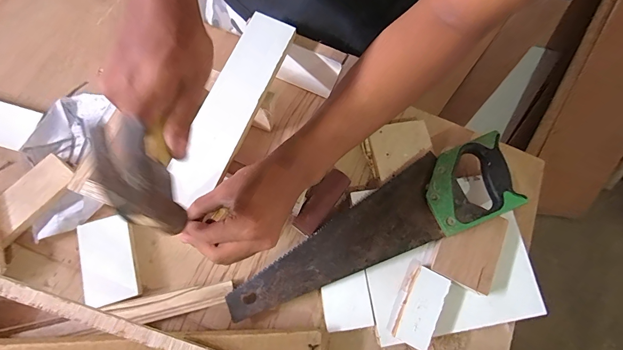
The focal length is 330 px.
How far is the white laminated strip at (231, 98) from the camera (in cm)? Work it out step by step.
Edge pixels: (280, 21), (178, 204)
Real size ≈ 25.6 cm
Size in the image = √((280 − 178)² + (204 − 21)²) = 210 px
Distance from the camera = focal length × real size / size in the image = 330 × 25.6 / 210 = 40.2 cm
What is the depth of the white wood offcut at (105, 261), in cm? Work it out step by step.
Edge pixels: (99, 219), (114, 303)
Real size ≈ 11.3 cm
Size in the image = √((114 − 99)² + (303 − 219)²) = 85 px
Distance from the camera = focal length × real size / size in the image = 330 × 11.3 / 85 = 43.9 cm
